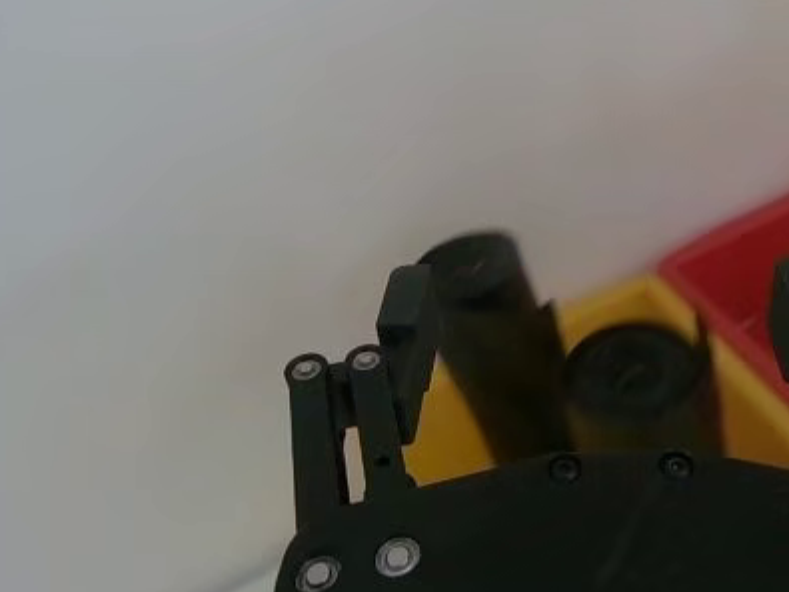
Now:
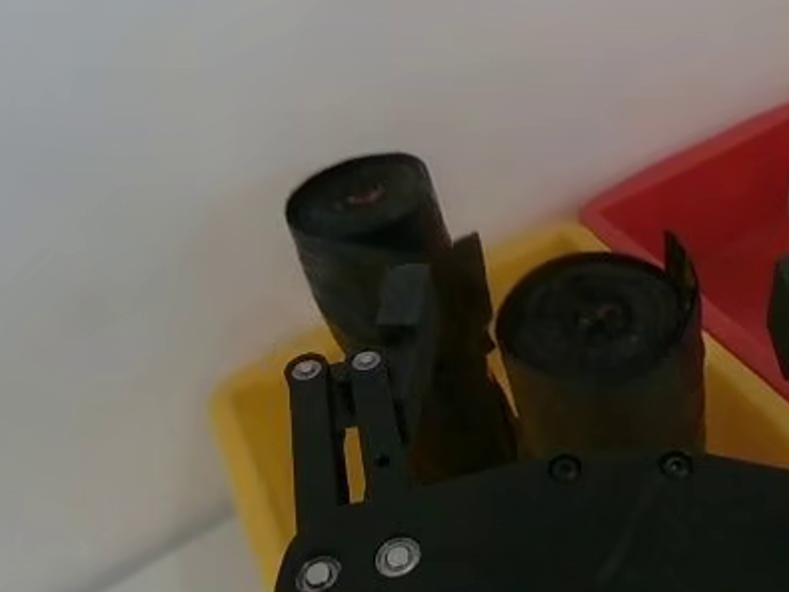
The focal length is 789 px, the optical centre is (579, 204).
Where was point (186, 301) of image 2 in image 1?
[336, 345]
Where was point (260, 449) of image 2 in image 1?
hidden
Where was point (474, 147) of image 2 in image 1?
[564, 216]
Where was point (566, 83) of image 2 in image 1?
[643, 158]
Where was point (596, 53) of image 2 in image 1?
[669, 131]
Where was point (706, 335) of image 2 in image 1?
[758, 380]
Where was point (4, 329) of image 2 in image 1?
[207, 366]
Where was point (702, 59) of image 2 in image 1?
[768, 129]
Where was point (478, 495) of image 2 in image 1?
on the gripper
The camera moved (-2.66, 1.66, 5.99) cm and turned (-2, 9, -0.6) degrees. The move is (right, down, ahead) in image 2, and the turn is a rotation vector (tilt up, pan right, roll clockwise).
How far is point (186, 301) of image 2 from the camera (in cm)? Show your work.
Match in image 1: (336, 345)
Lens distortion: small
With the camera's turn undone = (336, 345) rotated by (2, -9, 0.6) degrees = (193, 321)
Parallax in y = 321 − 301 = 20 px
Pixels from centre = 321 − 204 = 117 px
Depth = (focal length × move down − pixels from centre × move ahead) / parallax = (789 × 1.66 − 117 × 5.99) / 20 = (1309.74 − 700.83) / 20 = 608.91 / 20 = 30.4 cm
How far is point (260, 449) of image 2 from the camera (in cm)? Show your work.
Match in image 1: hidden, so can't triangulate
Depth by eye ≈ 30.5 cm
